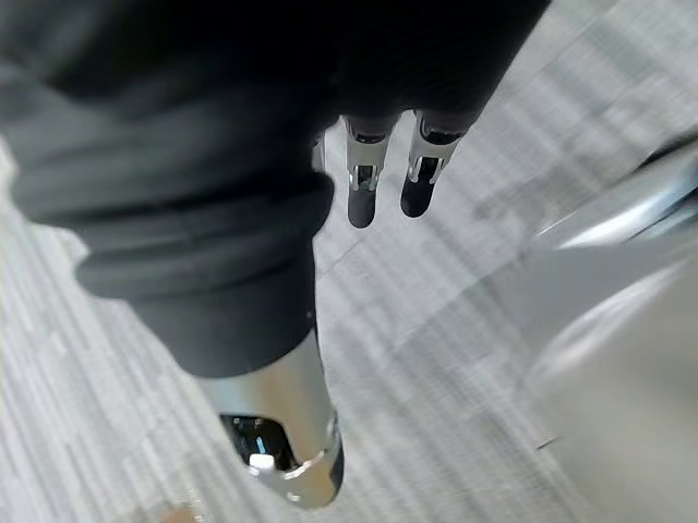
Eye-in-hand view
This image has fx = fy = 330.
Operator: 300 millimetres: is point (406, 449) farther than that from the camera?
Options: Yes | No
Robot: Yes
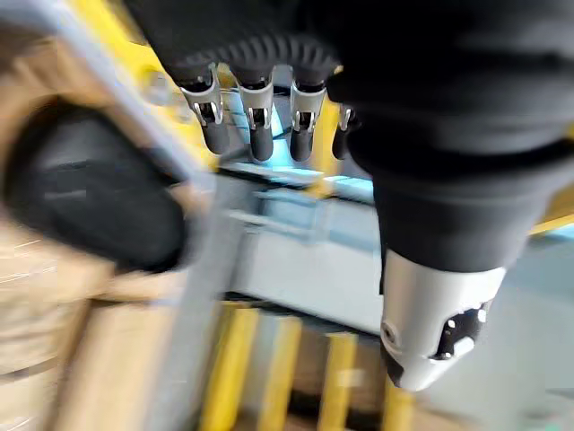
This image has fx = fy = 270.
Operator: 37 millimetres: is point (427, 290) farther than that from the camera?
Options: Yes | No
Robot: Yes
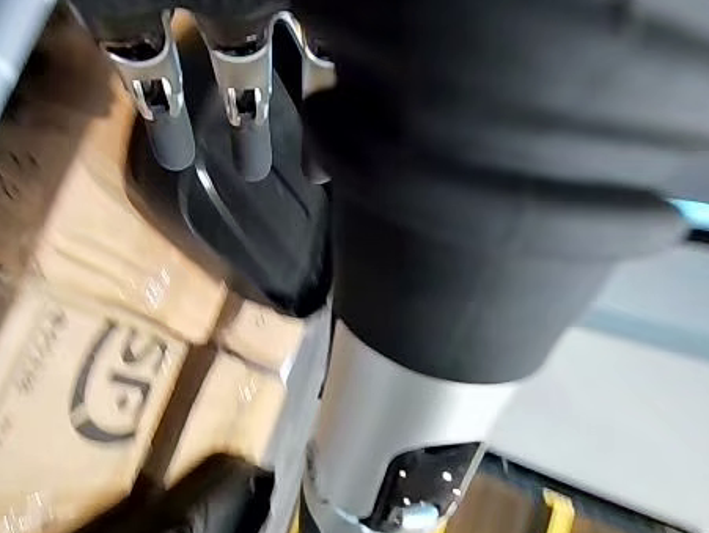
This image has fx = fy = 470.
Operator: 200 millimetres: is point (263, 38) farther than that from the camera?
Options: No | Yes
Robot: No
